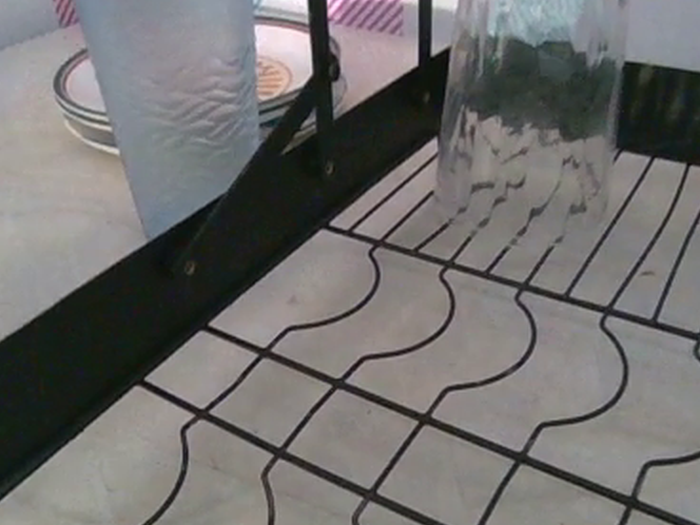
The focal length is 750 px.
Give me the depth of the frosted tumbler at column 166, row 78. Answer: About 12.9 in.
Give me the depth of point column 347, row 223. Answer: About 16.2 in.
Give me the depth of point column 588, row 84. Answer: About 12.9 in.
